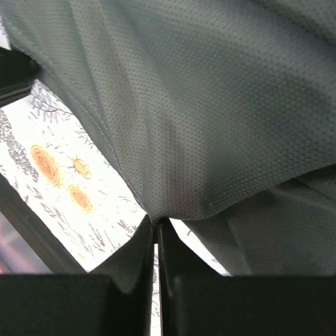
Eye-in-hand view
Operator: Guess how far the cloth at x=239, y=88 is from the lens. [meters]
Robot: 0.089m.
Operator: quick check: pixel x=74, y=97 or pixel x=127, y=238 closer to cam?
Robot: Pixel x=74, y=97.
Operator: Now find how far pixel x=26, y=169 is from the cloth at x=239, y=88. [meters]
Robot: 0.253m.
